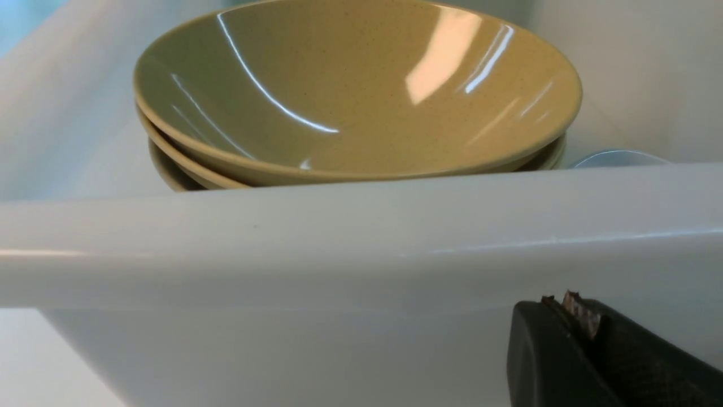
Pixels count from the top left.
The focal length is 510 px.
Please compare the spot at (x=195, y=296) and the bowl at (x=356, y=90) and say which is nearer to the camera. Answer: Going with the spot at (x=195, y=296).
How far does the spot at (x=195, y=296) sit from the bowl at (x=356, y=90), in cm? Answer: About 25.5 centimetres.
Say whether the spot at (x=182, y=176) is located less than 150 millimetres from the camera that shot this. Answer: No
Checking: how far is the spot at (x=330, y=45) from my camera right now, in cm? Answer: It's about 34.3 centimetres away.
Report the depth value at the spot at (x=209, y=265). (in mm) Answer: It's roughly 111 millimetres from the lens.
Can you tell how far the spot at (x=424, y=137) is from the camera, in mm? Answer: About 327 millimetres from the camera.
